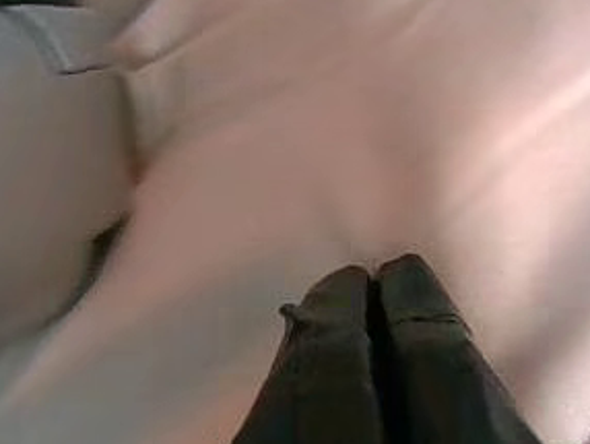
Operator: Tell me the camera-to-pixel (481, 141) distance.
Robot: around 11.5 centimetres
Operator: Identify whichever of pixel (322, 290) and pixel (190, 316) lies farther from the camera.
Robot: pixel (190, 316)
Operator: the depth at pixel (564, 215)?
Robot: around 11.2 centimetres
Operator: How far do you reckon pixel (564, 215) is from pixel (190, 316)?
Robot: around 5.4 centimetres
